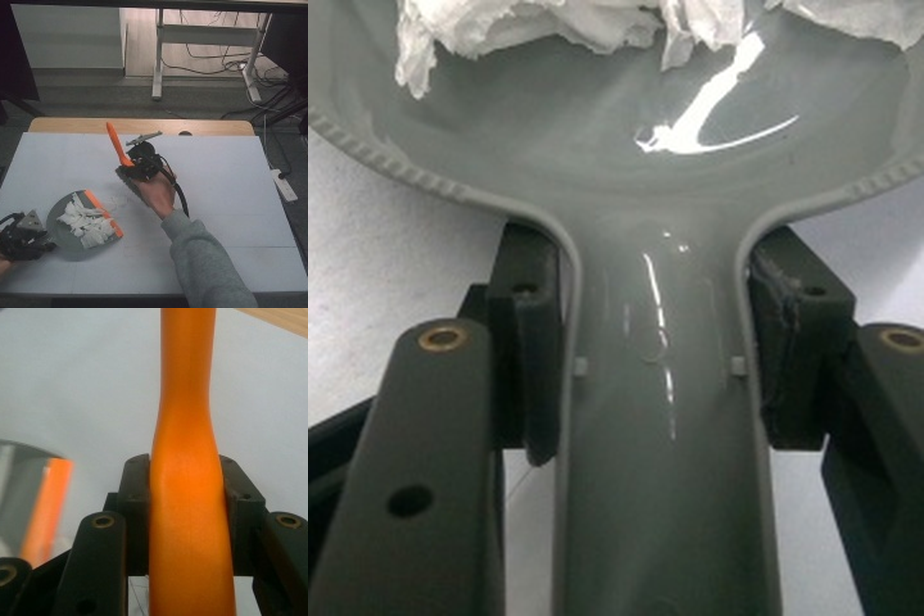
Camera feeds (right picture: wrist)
* **the broad glossy pan near [601, 132] depth (from camera):** 12.0 cm
* **pixel [907, 26] camera range:** 12.2 cm
* **pixel [624, 542] depth from viewpoint:** 8.2 cm
* **pixel [370, 388] observed depth:** 11.8 cm
* **relative depth pixel [524, 257] wrt pixel [422, 365]:** 2.1 cm
